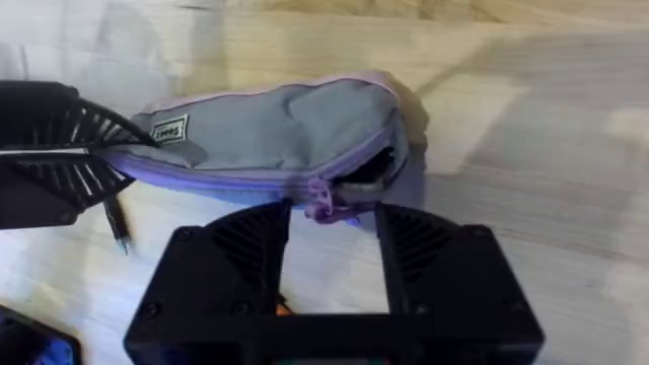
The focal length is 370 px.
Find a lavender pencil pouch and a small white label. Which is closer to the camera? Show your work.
Lavender pencil pouch: pixel (302, 142), depth ≈ 22.5 cm
Small white label: pixel (169, 130), depth ≈ 26.6 cm
Depths: 22.5 < 26.6
Answer: lavender pencil pouch
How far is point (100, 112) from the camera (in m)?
0.239
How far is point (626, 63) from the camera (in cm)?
21.5
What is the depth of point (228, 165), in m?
0.224
